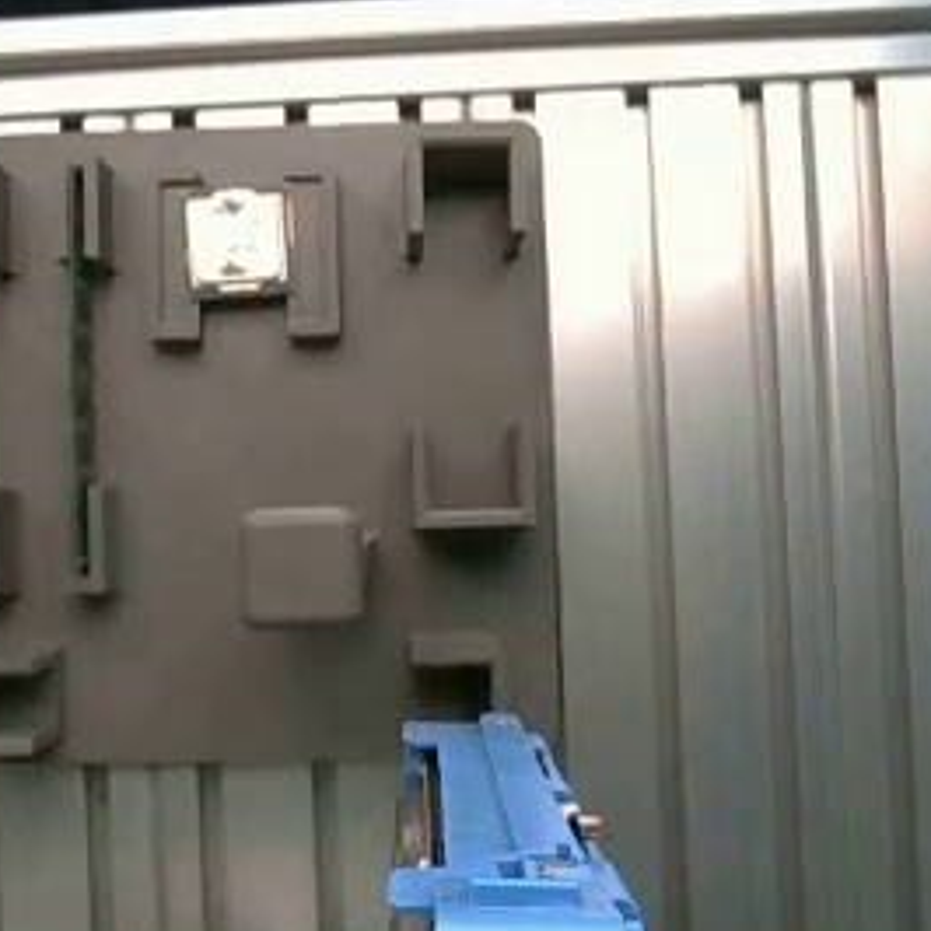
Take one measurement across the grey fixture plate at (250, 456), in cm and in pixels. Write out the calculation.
Physical size ≈ 21.8 cm
Opposite edges: (242, 129), (258, 763)
Apparent size = √((258 − 242)² + (763 − 129)²) = 634 px
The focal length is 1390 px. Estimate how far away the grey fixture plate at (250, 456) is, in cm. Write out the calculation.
Distance from the camera = focal length × physical size / apparent size = 1390 × 21.8 / 634 = 47.8 cm
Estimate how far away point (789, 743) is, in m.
0.477
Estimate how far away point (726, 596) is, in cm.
47.9
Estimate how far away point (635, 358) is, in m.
0.483
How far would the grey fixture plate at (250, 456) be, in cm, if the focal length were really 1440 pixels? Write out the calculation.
Distance from the camera = focal length × physical size / apparent size = 1440 × 21.8 / 634 = 49.5 cm
